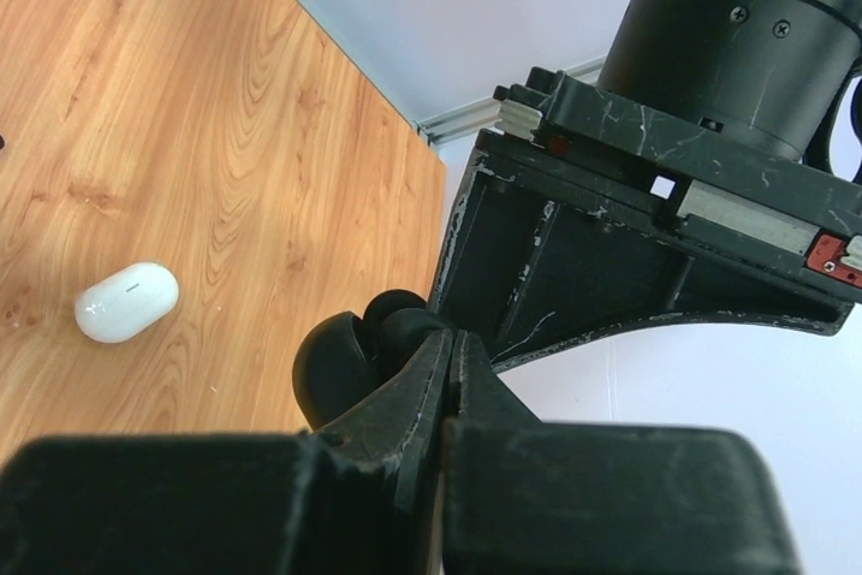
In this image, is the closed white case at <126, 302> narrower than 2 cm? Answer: no
